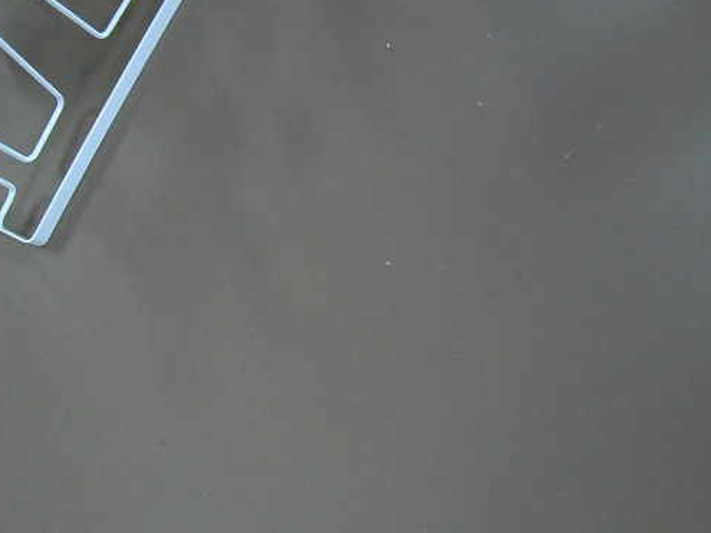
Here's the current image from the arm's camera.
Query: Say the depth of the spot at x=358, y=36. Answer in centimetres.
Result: 40.0 centimetres
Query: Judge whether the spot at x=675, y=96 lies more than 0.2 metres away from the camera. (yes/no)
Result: yes
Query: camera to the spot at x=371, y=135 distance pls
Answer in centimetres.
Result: 39.3 centimetres
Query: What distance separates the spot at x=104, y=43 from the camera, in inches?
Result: 15.9 inches
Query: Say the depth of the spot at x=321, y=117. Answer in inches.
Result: 15.6 inches
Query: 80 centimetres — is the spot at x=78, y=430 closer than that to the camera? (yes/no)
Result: yes
